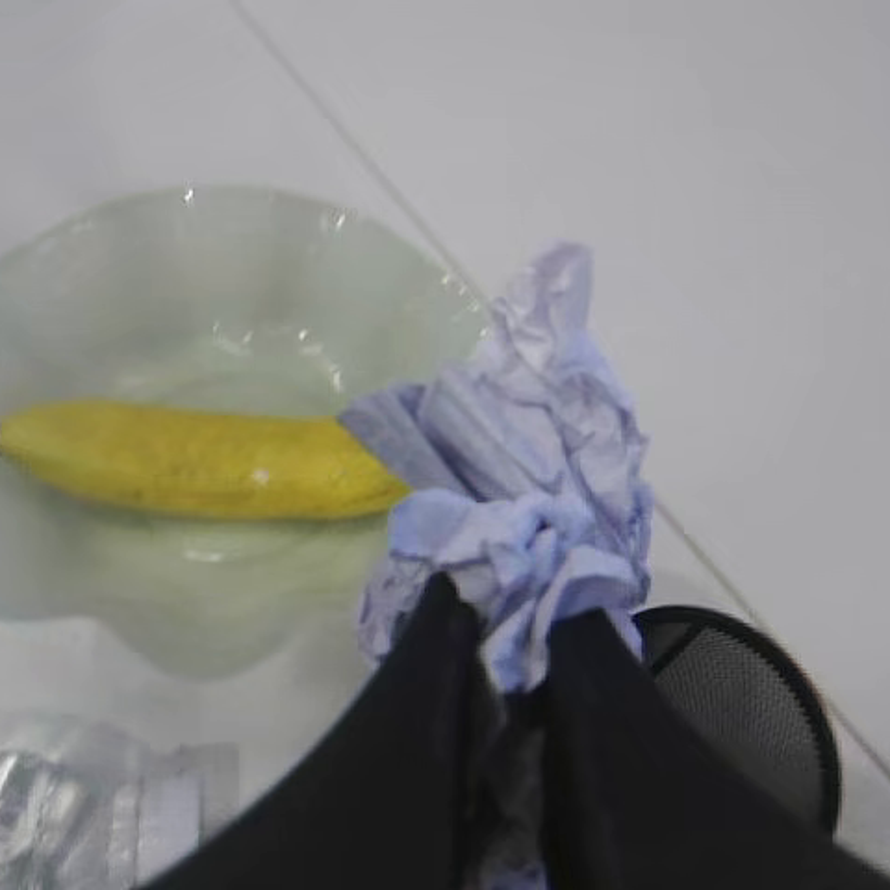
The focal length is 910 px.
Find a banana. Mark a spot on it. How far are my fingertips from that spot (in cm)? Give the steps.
Where the fingertips would meet: pixel (501, 600), depth ~ 12.1 cm
Banana: pixel (158, 458), depth ~ 34.8 cm
Forward = object depth - fingertip depth = 34.8 - 12.1 = 22.7 cm
Right of the fingertips ~ -13.3 cm
Down from the fingertips ~ -0.7 cm
Distance = sqrt(forward**2 + right**2 + down**2) = sqrt(22.7**2 + (-13.3)**2 + (-0.7)**2) = 26.3 cm
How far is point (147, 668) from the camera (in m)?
0.340
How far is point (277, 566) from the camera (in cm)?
36.9
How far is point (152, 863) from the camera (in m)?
0.271
